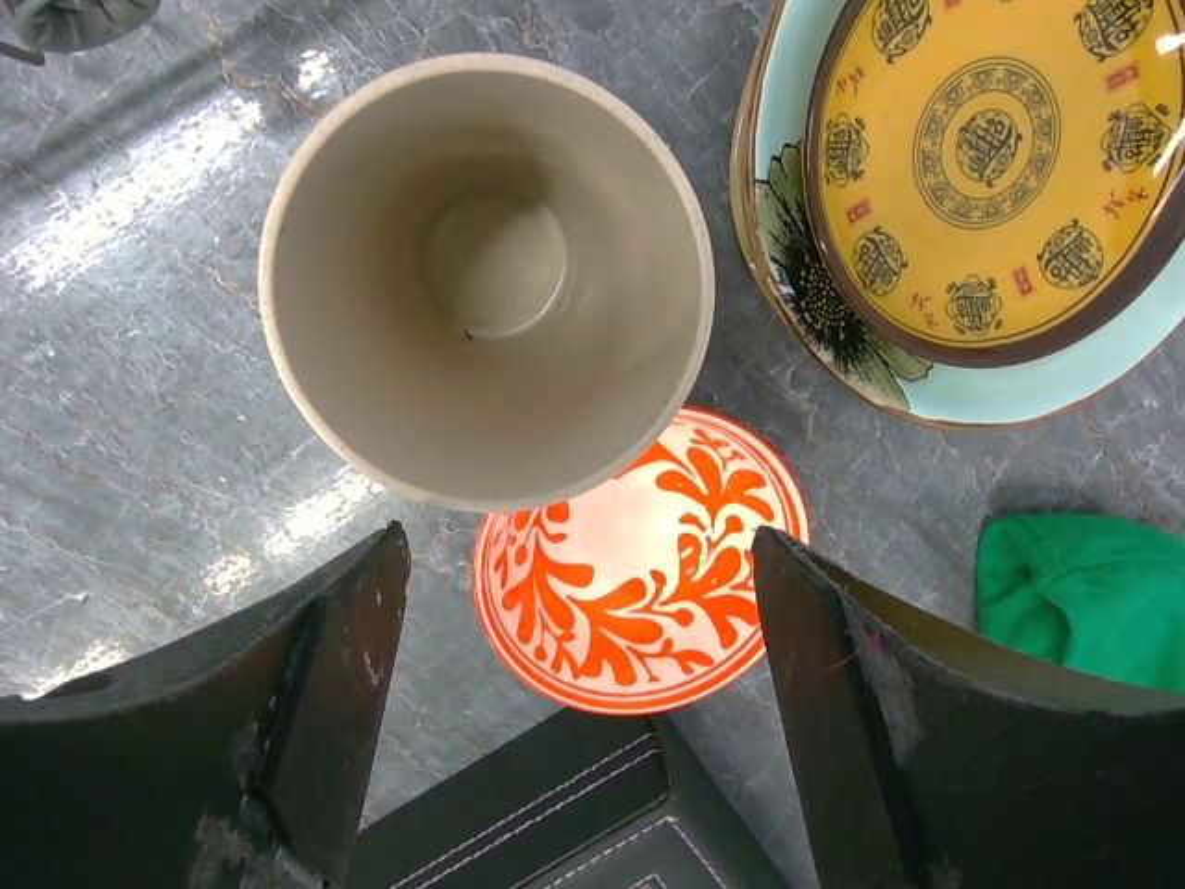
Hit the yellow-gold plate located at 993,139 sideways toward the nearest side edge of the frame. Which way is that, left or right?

right

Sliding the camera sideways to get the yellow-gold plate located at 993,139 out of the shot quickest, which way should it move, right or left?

left

